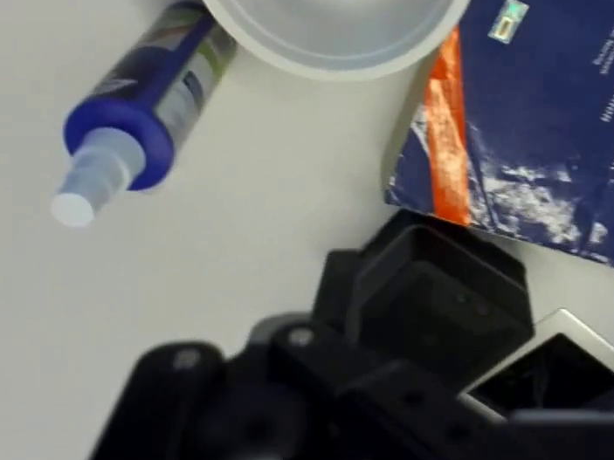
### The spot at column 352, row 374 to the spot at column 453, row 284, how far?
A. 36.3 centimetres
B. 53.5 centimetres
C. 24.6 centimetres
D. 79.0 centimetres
A. 36.3 centimetres

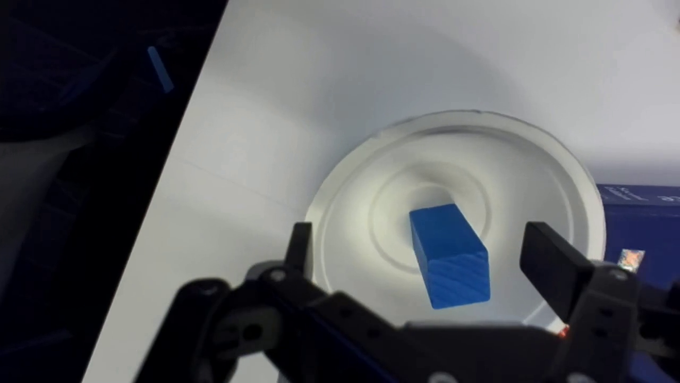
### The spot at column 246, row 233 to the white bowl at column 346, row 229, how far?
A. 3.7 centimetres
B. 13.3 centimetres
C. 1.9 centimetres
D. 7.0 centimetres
D. 7.0 centimetres

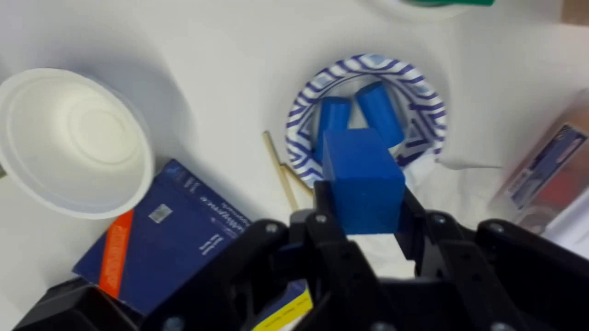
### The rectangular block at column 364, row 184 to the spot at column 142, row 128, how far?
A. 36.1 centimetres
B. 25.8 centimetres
B. 25.8 centimetres

